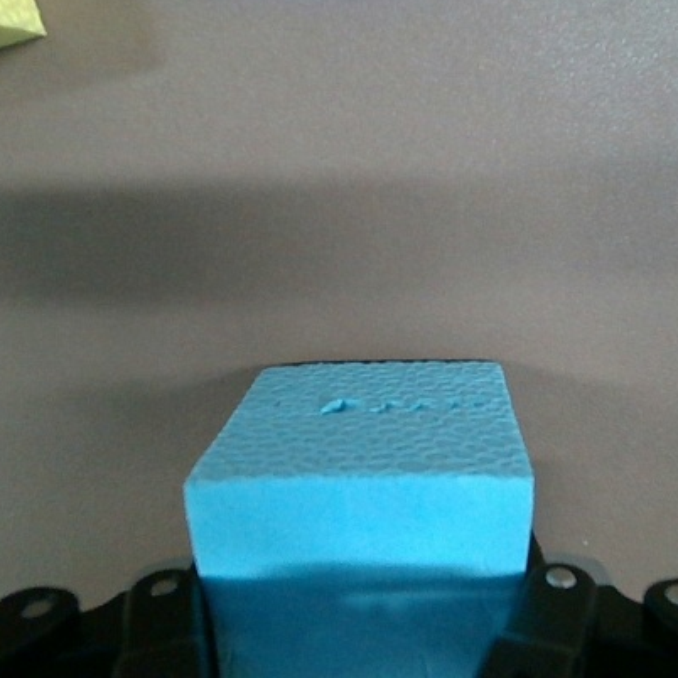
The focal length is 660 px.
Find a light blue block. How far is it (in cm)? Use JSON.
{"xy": [346, 468], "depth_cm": 11.1}
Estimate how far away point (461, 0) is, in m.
0.150
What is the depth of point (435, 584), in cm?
11.4
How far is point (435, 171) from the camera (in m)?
0.159
